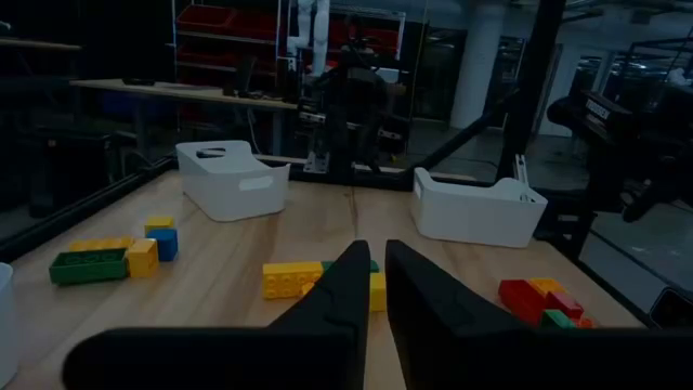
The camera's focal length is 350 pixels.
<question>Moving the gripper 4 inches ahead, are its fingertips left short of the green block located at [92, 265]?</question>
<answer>Yes</answer>
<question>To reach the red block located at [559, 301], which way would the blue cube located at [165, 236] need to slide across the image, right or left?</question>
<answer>right</answer>
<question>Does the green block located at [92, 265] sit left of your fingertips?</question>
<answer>Yes</answer>
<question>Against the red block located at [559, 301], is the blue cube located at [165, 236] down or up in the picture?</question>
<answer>up</answer>
